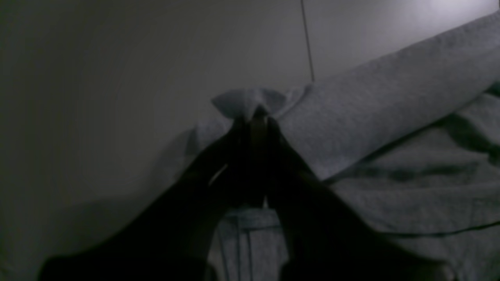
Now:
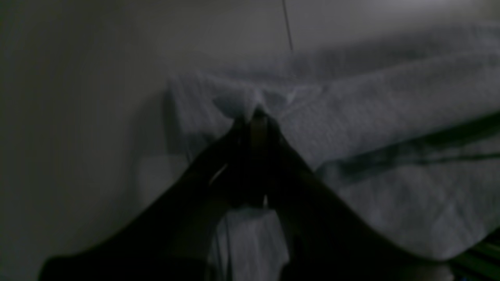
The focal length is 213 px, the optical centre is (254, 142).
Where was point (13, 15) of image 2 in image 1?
[65, 77]
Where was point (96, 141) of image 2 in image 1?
[132, 203]
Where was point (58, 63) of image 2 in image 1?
[103, 124]
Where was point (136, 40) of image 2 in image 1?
[178, 106]
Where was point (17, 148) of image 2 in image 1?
[53, 207]
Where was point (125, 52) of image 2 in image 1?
[167, 117]
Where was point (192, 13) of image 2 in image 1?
[231, 84]
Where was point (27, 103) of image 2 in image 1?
[69, 162]
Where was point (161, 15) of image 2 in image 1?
[203, 84]
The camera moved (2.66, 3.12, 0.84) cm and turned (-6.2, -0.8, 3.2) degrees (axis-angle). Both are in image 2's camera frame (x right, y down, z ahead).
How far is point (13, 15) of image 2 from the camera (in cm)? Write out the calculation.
In image 1: (65, 77)
Lens distortion: too large to triangulate
Depth by eye: about 14.0 cm
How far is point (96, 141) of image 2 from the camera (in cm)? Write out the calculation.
In image 1: (132, 203)
Lens distortion: small
Without the rotation = (132, 203) rotated by (6.2, 0.8, -3.2) degrees = (142, 185)
Parallax in x = 142 - 96 = 46 px
Pixels from centre = 142 - 254 = -112 px
Depth = (focal length * move right - pixels from centre * move ahead) / parallax = (213 * 2.66 - (-112) * 0.84) / 46 = (566.58 - (-94.08)) / 46 = 660.66 / 46 = 14.4 cm
